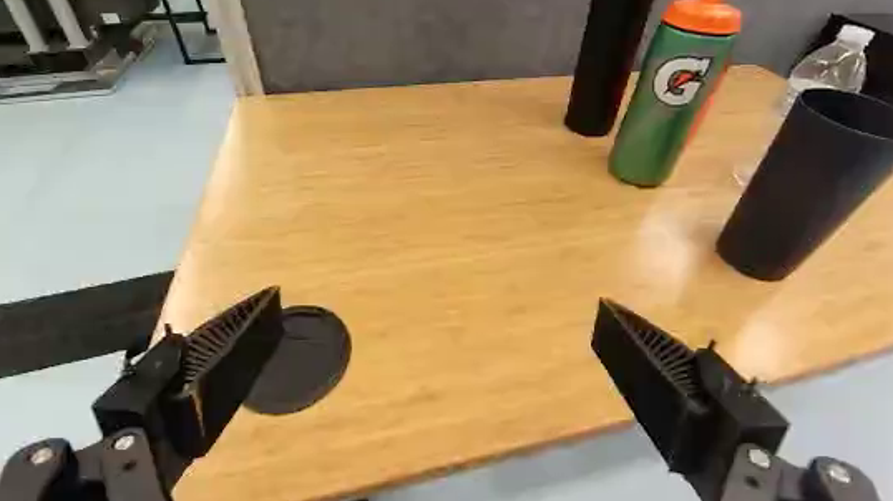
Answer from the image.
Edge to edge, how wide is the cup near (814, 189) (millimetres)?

Roughly 87 mm.

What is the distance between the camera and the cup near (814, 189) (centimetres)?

Roughly 32.1 cm.

